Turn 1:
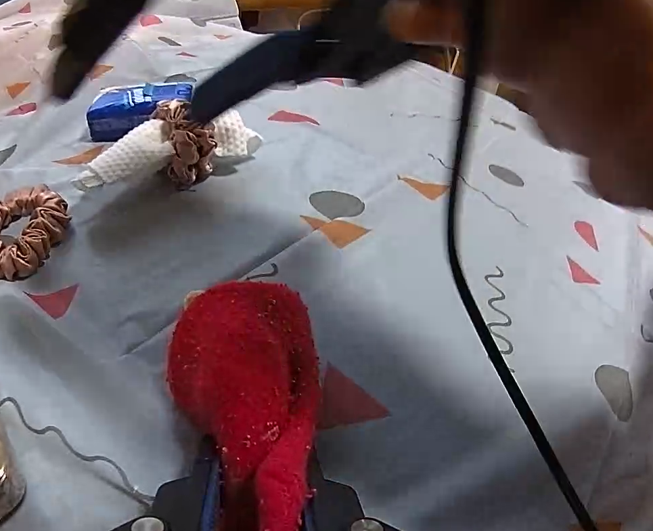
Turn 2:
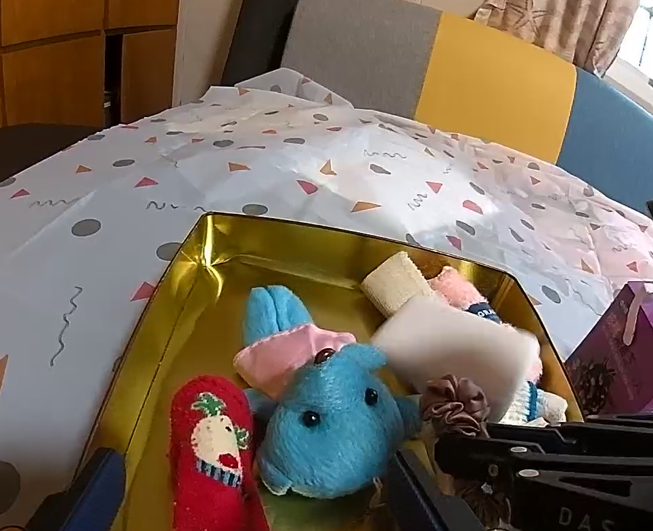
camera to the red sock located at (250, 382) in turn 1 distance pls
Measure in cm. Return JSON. {"estimate_cm": 10}
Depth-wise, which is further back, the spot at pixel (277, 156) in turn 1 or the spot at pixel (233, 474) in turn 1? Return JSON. {"estimate": "spot at pixel (277, 156) in turn 1"}
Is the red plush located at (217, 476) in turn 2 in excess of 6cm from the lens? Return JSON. {"estimate": true}
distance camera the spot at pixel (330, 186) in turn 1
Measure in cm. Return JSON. {"estimate_cm": 25}
